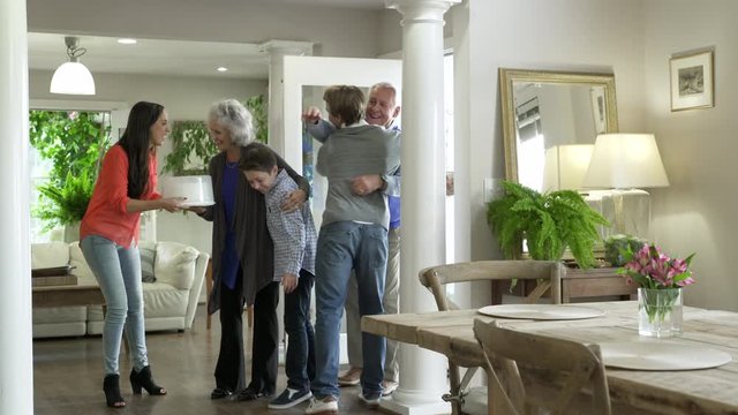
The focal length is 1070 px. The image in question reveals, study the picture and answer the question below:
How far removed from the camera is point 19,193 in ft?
9.39

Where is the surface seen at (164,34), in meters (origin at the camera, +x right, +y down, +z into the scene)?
(-1.25, -1.06, 6.54)

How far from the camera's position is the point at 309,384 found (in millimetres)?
5332

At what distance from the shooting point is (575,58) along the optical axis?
18.6 feet

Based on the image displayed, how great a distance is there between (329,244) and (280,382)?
1433 mm

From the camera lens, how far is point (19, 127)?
286cm

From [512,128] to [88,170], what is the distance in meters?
6.95

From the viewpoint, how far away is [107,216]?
16.8 ft

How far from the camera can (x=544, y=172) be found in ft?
18.0

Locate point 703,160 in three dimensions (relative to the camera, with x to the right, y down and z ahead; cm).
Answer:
(170, -24, 542)

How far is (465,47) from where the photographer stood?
543 cm

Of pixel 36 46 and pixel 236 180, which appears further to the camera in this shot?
pixel 36 46

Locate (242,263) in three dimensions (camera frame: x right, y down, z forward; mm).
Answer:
(-608, 269, 5160)

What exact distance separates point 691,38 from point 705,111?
1.28ft

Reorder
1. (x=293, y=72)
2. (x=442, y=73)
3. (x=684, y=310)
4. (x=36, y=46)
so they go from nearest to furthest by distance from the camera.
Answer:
1. (x=684, y=310)
2. (x=442, y=73)
3. (x=293, y=72)
4. (x=36, y=46)

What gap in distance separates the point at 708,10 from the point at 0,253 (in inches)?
150

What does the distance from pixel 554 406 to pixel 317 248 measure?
9.70ft

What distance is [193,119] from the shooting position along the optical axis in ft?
37.7

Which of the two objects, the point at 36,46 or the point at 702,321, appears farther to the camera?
the point at 36,46

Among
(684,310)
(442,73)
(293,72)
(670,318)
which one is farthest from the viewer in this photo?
(293,72)

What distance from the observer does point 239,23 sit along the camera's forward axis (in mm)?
6734

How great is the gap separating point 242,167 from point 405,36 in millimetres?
980

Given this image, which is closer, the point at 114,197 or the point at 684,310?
the point at 684,310
